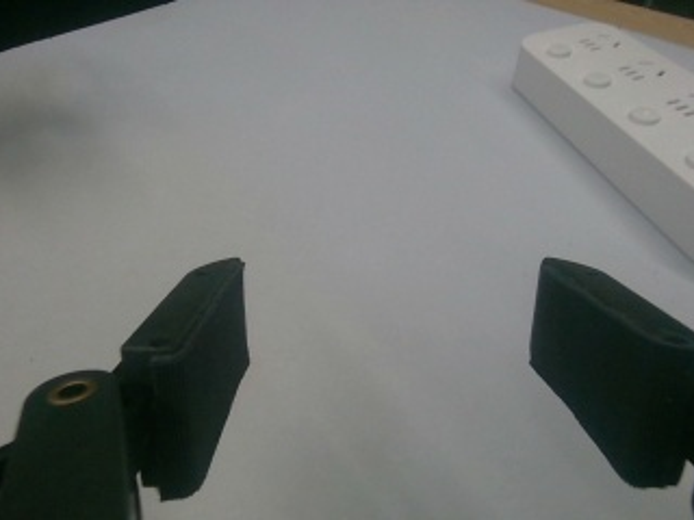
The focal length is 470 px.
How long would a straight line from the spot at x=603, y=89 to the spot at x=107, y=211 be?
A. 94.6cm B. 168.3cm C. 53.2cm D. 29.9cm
D.
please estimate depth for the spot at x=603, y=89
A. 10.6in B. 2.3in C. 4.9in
A.
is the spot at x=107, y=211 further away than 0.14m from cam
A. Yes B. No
A.
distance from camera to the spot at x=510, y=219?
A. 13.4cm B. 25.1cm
B.
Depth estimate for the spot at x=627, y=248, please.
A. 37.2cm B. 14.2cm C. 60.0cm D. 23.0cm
D.
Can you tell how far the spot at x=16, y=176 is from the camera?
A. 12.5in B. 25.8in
A.
